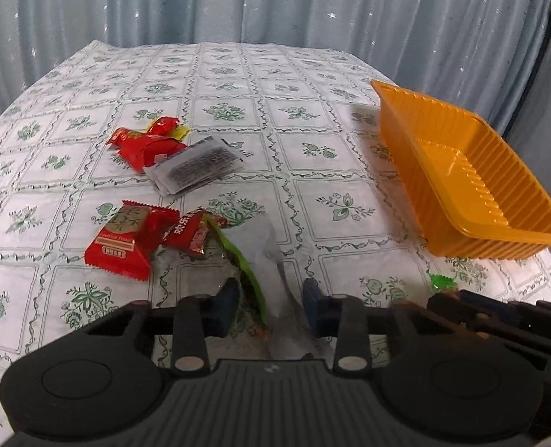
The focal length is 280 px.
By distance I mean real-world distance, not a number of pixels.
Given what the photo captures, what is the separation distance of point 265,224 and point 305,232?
3.5cm

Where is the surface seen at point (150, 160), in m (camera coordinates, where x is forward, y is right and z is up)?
(0.233, -0.114, 0.057)

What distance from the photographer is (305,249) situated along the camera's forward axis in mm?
208

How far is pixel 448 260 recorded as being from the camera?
214 millimetres

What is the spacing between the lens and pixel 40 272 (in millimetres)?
154

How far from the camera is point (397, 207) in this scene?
25.5cm

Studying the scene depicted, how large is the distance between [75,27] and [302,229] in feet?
2.806

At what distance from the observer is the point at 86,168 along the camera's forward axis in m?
0.235

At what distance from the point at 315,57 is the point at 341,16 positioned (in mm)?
210

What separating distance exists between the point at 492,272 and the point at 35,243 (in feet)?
1.368

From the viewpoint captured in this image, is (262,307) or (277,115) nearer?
(262,307)

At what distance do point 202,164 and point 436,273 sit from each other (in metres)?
0.219

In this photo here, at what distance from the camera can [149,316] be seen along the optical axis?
0.276 feet

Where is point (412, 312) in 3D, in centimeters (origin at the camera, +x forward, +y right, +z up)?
(8.7, 4.9, -3.2)

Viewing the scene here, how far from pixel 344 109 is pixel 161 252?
332 mm

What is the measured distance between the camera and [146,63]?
0.455 m

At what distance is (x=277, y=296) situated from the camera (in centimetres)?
16.4

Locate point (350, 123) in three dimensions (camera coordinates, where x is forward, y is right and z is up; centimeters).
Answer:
(36.0, 10.4, 13.9)

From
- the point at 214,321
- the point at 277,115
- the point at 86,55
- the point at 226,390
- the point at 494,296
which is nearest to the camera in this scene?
the point at 226,390

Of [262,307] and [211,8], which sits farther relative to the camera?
[211,8]

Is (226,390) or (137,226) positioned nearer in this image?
(226,390)

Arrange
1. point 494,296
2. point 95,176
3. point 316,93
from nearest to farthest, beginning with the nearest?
1. point 494,296
2. point 95,176
3. point 316,93

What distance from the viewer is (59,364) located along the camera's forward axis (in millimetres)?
48
